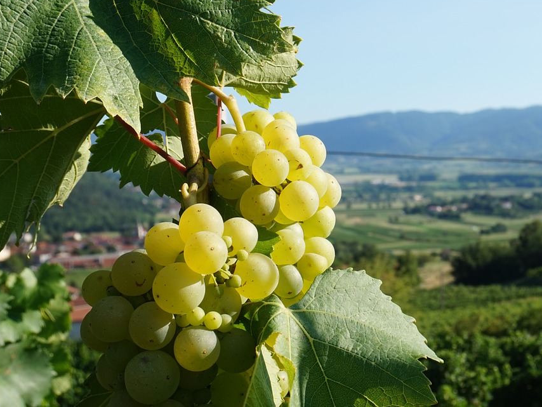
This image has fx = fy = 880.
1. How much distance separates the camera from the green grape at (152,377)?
~26.8 centimeters
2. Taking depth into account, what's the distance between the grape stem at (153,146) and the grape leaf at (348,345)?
~9.8 centimeters
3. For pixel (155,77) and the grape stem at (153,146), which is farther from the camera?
the grape stem at (153,146)
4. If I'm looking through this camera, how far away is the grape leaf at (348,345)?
~28.2 centimeters
